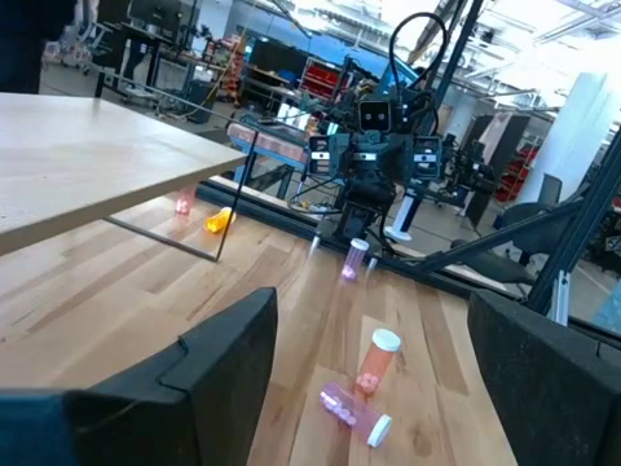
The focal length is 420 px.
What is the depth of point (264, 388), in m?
0.093
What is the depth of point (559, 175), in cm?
393.2
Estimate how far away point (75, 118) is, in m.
0.387
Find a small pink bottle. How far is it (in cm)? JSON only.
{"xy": [370, 425], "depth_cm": 36.7}
